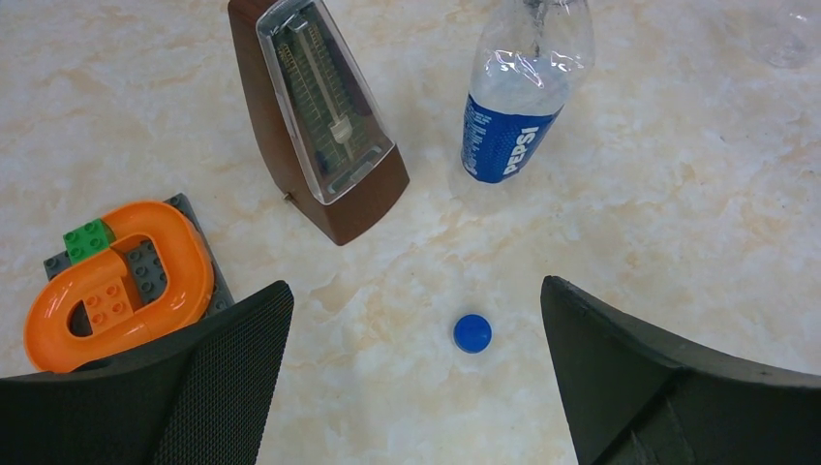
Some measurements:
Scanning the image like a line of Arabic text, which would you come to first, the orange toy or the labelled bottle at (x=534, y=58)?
The labelled bottle.
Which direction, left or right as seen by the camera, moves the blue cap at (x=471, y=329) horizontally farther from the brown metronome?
Right.
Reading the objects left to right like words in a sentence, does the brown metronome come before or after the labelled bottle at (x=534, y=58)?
Before.
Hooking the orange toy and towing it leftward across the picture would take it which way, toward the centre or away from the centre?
Away from the centre.
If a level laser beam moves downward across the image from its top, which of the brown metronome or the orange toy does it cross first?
The brown metronome.
